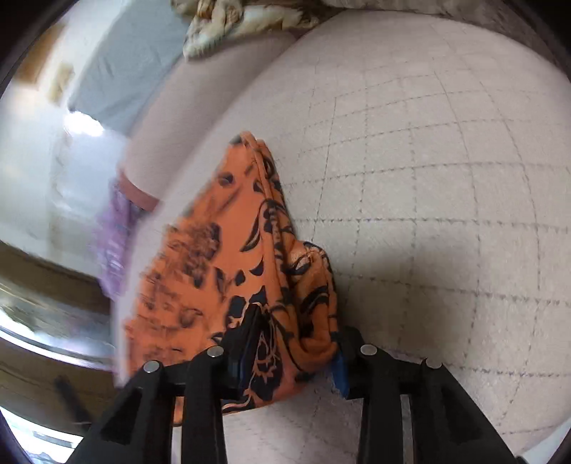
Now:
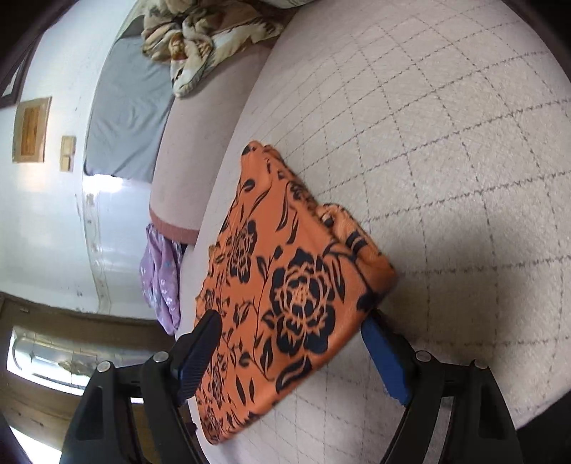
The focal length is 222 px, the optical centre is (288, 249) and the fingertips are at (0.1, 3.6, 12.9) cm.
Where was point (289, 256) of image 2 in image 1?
[252, 289]
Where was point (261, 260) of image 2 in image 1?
[219, 274]
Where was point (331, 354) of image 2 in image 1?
[275, 400]
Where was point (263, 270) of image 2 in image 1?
[220, 286]
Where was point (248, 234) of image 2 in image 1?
[211, 238]
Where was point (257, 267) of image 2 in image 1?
[214, 280]
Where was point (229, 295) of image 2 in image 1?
[177, 290]
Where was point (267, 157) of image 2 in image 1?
[255, 157]
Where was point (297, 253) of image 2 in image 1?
[261, 290]
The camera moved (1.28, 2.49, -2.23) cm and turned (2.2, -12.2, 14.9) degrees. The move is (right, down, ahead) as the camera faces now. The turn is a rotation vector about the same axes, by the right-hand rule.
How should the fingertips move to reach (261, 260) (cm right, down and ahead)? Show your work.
Match in image 1: (219, 274)
Lens distortion: small
Without the rotation = (219, 274) rotated by (-2.2, 12.2, -14.9) degrees = (277, 292)
Parallax in y = 292 - 260 = 32 px
Pixels from centre = 292 - 249 = 43 px
Depth = (focal length * move down - pixels from centre * move ahead) / parallax = (222 * 2.49 - 43 * (-2.23)) / 32 = (552.78 - (-95.89)) / 32 = 648.67 / 32 = 20.3 cm
Right of the camera = (x - centre x) * depth / focal length = (261 - 288) * 20.3 / 222 = -2.5 cm
Down from the camera = (y - centre y) * depth / focal length = (260 - 249) * 20.3 / 222 = 1.0 cm
From the fingertips = (right, down, depth) - fingertips = (-2.5, 1.0, 20.3) - (0.1, 3.6, 12.9) = (-2.6, -2.6, 7.4) cm
Between the fingers? no
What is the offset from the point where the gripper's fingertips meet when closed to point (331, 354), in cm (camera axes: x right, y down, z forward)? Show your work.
Match in image 1: (275, 400)
Lens distortion: too large to triangulate
Depth by eye ~ 12.3 cm
Right of the camera ~ 2.6 cm
Down from the camera ~ 6.4 cm
From the fingertips = (right, down, depth) - fingertips = (2.6, 6.4, 12.3) - (0.1, 3.6, 12.9) = (2.5, 2.8, -0.6) cm
Between the fingers? no
